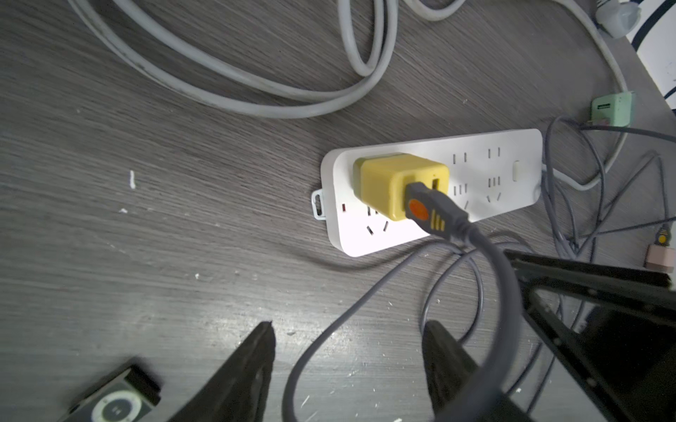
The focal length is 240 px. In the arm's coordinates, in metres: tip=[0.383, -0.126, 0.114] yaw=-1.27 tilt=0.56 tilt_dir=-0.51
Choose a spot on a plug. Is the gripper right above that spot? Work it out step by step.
Plug: at (381, 174)
Where the gripper would land: (293, 263)
Gap right in the image ≈ 0.032 m
Gap up in the image ≈ 0.061 m
Image right, in the arm's axes = (cos(yaw), sin(yaw)) = (cos(-1.27), sin(-1.27)) = (0.296, -0.955)
Image up, in the arm's axes = (-sin(yaw), cos(yaw)) = (0.955, 0.296)
Move = gap right * image right + gap up * image up = 0.032 * (0.296, -0.955) + 0.061 * (0.955, 0.296) = (0.068, -0.013) m
Goal = tip + move = (0.383, -0.126) + (0.068, -0.013) = (0.451, -0.139) m
Distance to move = sqrt(0.068^2 + (-0.013)^2) = 0.069 m
Lined up (within 0.02 m)? 0.069 >= 0.02, so no
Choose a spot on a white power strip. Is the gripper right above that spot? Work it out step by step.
White power strip: at (494, 163)
Where the gripper would land: (293, 263)
Gap right in the image ≈ 0.175 m
Gap up in the image ≈ 0.072 m
Image right, in the arm's axes = (cos(yaw), sin(yaw)) = (cos(-1.27), sin(-1.27)) = (0.296, -0.955)
Image up, in the arm's axes = (-sin(yaw), cos(yaw)) = (0.955, 0.296)
Move = gap right * image right + gap up * image up = 0.175 * (0.296, -0.955) + 0.072 * (0.955, 0.296) = (0.121, -0.146) m
Goal = tip + move = (0.383, -0.126) + (0.121, -0.146) = (0.504, -0.272) m
Distance to move = sqrt(0.121^2 + (-0.146)^2) = 0.190 m
Lined up (within 0.02 m)? 0.190 >= 0.02, so no
